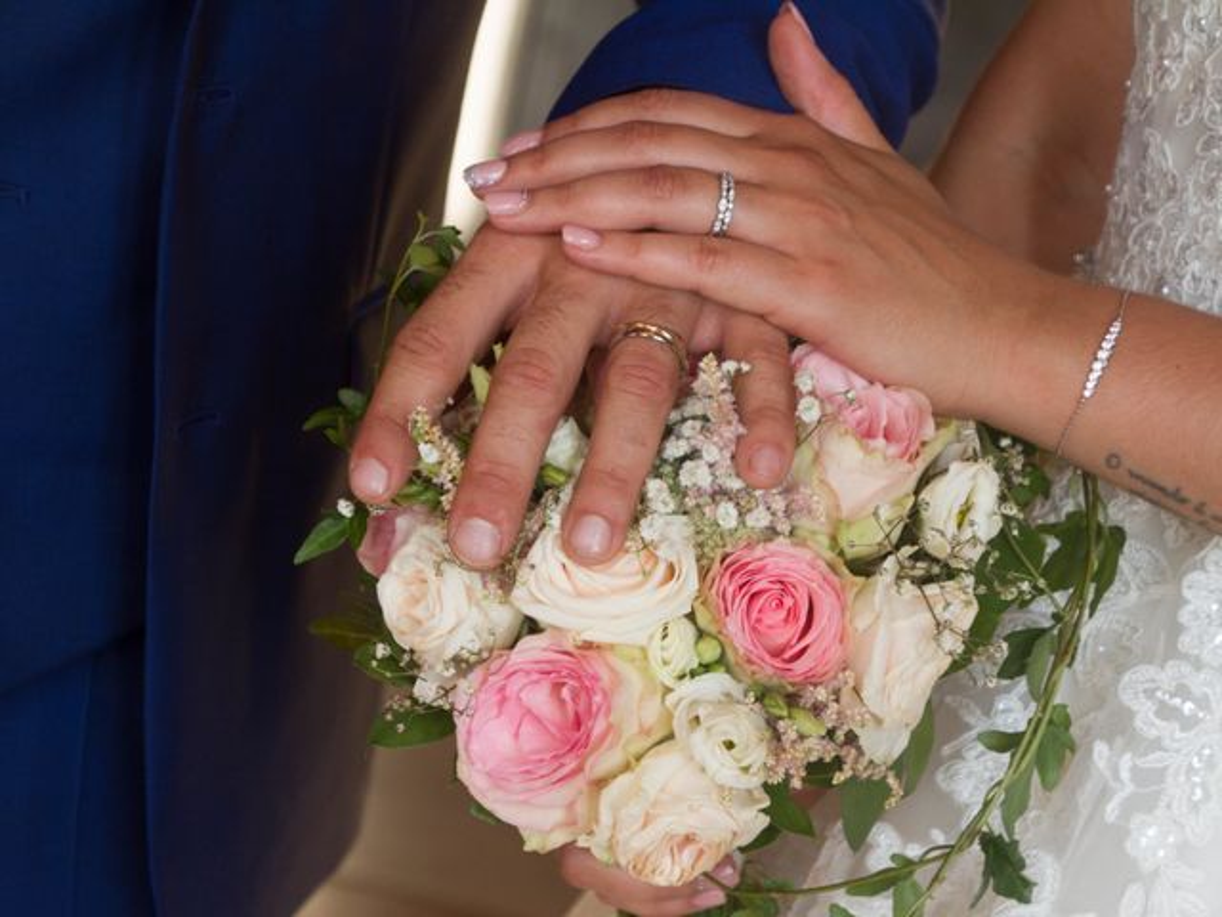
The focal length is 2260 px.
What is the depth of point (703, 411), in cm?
72.4
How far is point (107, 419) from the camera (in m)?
0.843
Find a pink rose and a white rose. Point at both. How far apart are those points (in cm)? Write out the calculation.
Pink rose: pixel (554, 732), depth ≈ 67.6 cm
White rose: pixel (902, 652), depth ≈ 68.8 cm
Difference in the image plane ≈ 10.8 cm
Depth difference = 68.8 − 67.6 = 1.2 cm
Distance = √(difference in the image plane² + depth difference²) = √(10.8² + 1.2²) = 10.9 cm
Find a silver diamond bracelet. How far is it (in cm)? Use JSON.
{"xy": [1096, 367], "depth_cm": 74.2}
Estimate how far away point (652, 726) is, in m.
0.694
